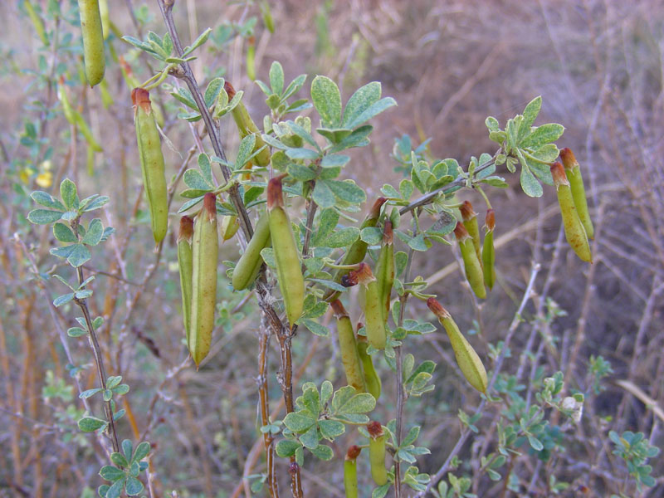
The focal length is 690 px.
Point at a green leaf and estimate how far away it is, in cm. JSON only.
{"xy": [327, 101], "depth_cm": 16.5}
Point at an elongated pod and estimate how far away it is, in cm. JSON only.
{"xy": [203, 280], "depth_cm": 16.5}
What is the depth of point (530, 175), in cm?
18.3
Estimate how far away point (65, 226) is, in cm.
19.6
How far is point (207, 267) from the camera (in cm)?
16.5
